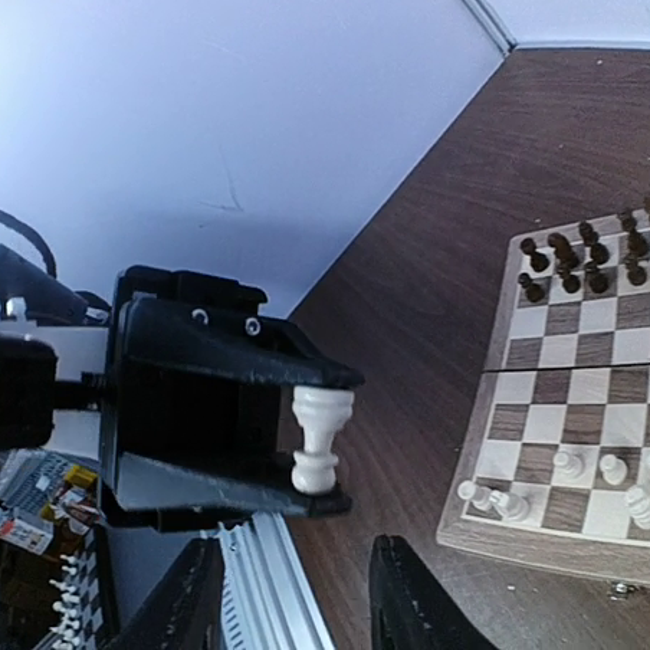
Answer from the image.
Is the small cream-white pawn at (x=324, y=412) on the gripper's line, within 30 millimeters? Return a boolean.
true

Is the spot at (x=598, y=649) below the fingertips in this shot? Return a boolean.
true

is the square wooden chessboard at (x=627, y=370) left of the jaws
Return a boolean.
false

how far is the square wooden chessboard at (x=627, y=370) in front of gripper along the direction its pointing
17.3 centimeters

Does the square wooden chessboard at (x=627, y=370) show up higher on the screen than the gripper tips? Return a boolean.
true

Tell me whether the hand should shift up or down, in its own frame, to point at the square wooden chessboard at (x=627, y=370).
down

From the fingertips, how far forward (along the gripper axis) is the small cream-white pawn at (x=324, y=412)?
3.2 centimeters

